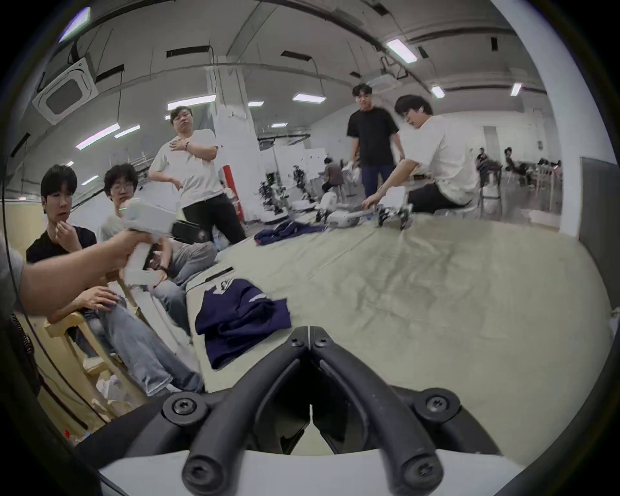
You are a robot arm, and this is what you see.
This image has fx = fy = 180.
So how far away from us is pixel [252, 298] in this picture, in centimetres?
43.8

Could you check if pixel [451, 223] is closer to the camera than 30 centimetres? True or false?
false

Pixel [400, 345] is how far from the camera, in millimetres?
278

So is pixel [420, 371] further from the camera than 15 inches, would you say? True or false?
false

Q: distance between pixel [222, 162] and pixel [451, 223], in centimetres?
511.7

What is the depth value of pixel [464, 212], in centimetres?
87.1

